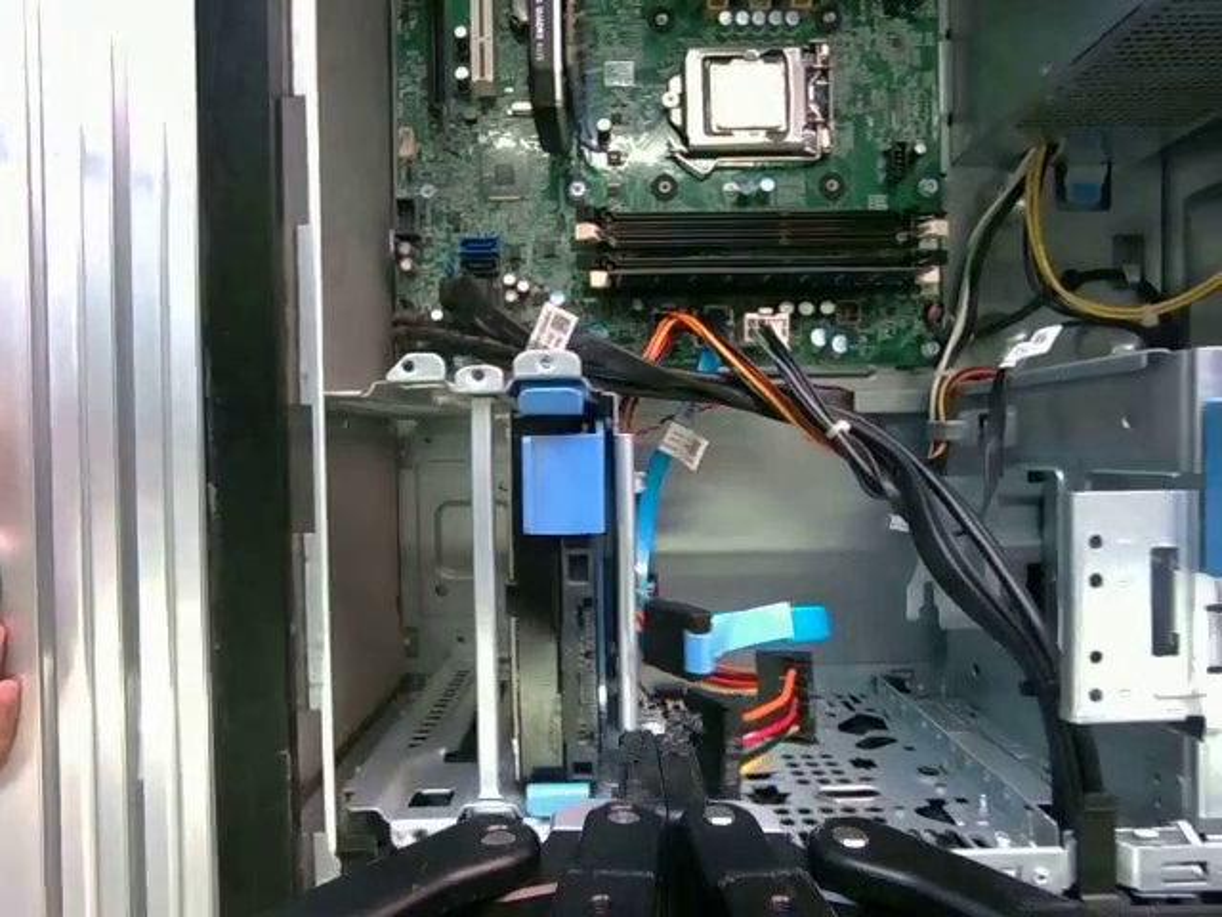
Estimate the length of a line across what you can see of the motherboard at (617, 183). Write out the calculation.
Physical size ≈ 24.2 cm
Endpoints: (396, 183), (942, 183)
Apparent size = 942 − 396 = 546 px
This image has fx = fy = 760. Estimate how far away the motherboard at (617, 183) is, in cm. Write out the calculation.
Depth = focal length × physical size ÷ apparent size = 760 × 24.2 ÷ 546 = 33.7 cm
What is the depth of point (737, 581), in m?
0.357
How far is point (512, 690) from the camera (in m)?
0.204
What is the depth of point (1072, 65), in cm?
25.8
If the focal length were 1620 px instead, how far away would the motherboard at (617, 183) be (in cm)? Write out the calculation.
Depth = focal length × physical size ÷ apparent size = 1620 × 24.2 ÷ 546 = 71.8 cm
